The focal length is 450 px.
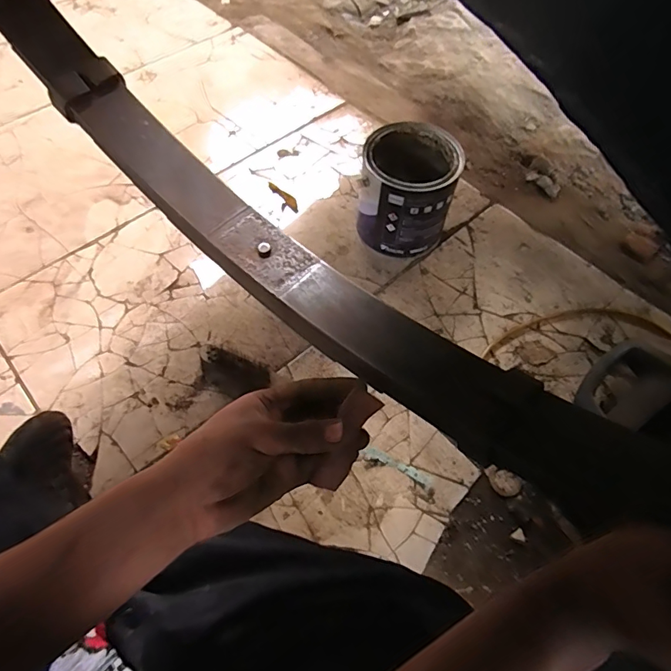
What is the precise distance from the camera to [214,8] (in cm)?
111.5

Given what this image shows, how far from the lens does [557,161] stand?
2.756 ft

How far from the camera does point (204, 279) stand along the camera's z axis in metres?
0.728

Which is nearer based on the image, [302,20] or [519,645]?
[519,645]

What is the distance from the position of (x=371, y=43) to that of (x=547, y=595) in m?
1.162

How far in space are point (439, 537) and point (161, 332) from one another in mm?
482

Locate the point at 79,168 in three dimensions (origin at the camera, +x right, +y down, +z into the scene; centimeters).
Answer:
(-46.8, -30.5, 82.4)

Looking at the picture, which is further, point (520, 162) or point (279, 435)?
point (520, 162)

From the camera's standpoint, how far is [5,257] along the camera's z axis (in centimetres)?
72.5

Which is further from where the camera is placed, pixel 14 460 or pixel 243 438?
pixel 14 460

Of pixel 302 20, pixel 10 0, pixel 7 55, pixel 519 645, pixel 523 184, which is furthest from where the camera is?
pixel 302 20

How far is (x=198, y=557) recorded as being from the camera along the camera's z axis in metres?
0.440

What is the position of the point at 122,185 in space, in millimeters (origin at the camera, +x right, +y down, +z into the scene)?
(-383, -270, 810)

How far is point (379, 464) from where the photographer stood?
1.956ft

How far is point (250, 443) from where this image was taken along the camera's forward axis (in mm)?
292

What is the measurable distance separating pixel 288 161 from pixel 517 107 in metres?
0.484

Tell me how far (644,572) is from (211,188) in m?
0.460

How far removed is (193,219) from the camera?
1.491ft

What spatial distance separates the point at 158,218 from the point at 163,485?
617mm

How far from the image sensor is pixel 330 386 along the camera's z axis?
346 millimetres

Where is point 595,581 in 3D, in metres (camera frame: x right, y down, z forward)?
(0.141, 0.133, 0.244)

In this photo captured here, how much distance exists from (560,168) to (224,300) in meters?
0.652

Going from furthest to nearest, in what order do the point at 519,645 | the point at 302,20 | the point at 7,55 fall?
the point at 302,20, the point at 7,55, the point at 519,645
